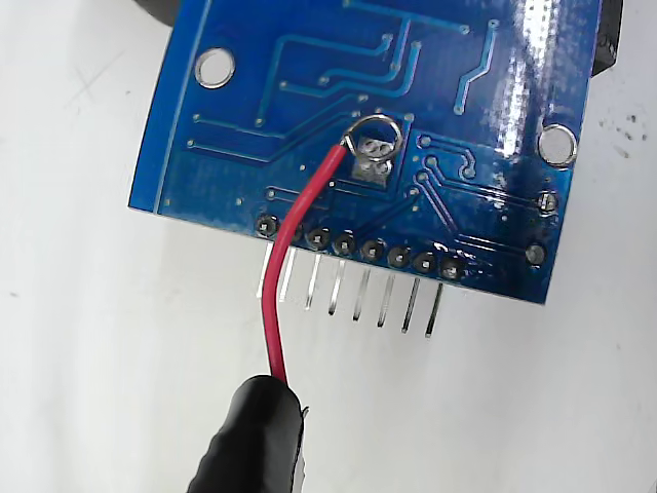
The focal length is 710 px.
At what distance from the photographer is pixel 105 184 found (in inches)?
8.79

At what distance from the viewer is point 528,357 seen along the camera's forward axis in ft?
0.71

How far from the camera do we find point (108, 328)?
0.23m

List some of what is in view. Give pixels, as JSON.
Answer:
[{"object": "ring terminal", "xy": [373, 136]}, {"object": "red wire", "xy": [277, 264]}, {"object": "blue circuit board", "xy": [309, 112]}, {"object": "black sleeve", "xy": [250, 435]}]

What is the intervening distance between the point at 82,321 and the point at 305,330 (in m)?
0.08

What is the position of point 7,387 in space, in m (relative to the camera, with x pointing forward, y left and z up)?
(0.231, 0.128, -0.052)

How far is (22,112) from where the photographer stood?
0.22 metres

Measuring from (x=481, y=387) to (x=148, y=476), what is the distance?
119mm

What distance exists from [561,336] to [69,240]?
166 mm

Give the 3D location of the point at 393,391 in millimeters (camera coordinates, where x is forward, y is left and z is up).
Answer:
(221, -15, -45)

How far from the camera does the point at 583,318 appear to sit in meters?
0.21

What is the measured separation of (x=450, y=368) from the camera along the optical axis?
21.9 cm

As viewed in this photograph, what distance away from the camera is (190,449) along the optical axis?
22.7 centimetres

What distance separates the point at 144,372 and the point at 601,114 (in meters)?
0.17

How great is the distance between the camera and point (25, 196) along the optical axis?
0.741 feet
